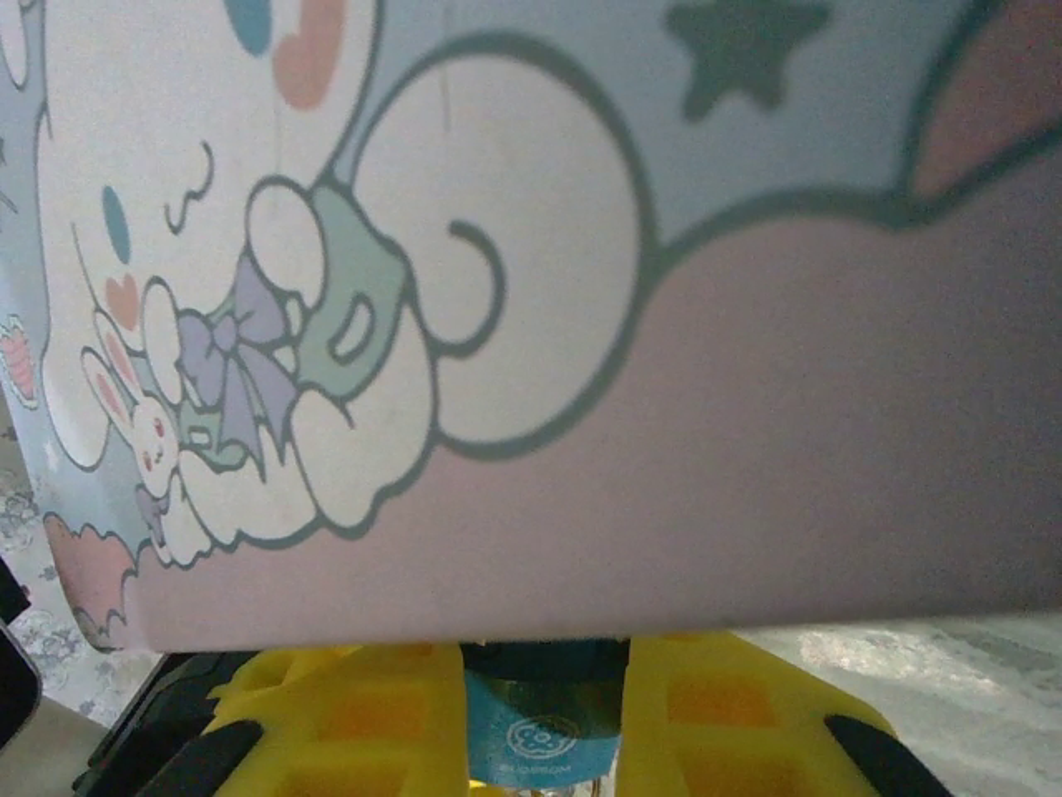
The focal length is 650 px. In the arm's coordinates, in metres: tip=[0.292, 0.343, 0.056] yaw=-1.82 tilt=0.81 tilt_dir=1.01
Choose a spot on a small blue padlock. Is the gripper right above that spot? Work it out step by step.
Small blue padlock: pixel (541, 731)
Going straight down, the gripper lands at: (540, 644)
Gap right in the image ≈ 0.007 m
Gap up in the image ≈ -0.006 m
Image right, in the arm's axes = (cos(yaw), sin(yaw)) = (cos(-1.82), sin(-1.82)) = (-0.247, -0.969)
Image up, in the arm's axes = (-sin(yaw), cos(yaw)) = (0.969, -0.247)
Move = gap right × image right + gap up × image up = 0.007 × (-0.247, -0.969) + (-0.006) × (0.969, -0.247) = (-0.008, -0.005) m
Goal = tip + move = (0.292, 0.343) + (-0.008, -0.005) = (0.284, 0.338) m
Length of the move = √((-0.008)² + (-0.005)²) = 0.009 m
Lined up (within 0.02 m)? 0.009 < 0.02, so yes
